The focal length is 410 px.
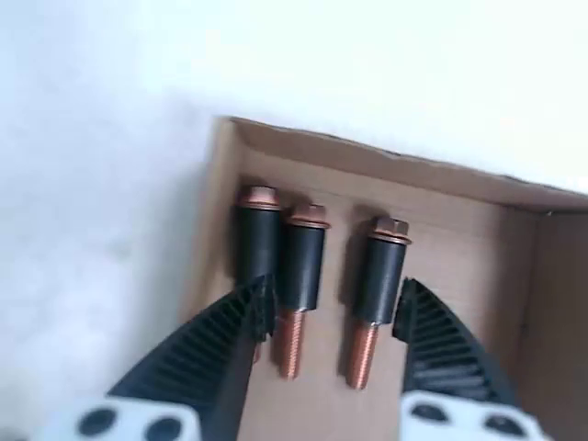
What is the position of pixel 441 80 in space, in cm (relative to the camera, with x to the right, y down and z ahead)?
(6.0, -6.1, 18.1)

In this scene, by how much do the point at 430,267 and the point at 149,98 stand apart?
14.1 centimetres

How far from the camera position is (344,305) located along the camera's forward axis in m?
0.18

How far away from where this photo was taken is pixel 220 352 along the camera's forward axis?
9.6cm

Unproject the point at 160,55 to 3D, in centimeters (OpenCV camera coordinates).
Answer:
(-5.9, -6.9, 17.4)

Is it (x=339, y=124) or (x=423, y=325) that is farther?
(x=339, y=124)

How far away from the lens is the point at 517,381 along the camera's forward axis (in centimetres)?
18.5

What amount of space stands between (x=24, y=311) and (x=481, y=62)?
224mm

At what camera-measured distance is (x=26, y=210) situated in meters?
0.17

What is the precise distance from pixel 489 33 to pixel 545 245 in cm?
9.5

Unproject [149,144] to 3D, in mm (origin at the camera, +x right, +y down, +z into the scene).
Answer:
(-65, -32, 175)

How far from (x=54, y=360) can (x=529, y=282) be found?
0.687 feet

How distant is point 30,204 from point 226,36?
0.355 feet

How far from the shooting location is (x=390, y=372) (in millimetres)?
184

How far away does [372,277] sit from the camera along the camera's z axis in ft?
0.55

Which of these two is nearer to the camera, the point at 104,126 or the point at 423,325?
the point at 423,325

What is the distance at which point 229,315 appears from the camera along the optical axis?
0.364 ft

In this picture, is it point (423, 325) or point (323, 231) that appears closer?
point (423, 325)

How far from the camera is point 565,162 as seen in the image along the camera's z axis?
185 mm

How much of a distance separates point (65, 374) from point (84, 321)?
0.97 inches

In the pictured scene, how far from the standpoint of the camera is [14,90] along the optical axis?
172mm
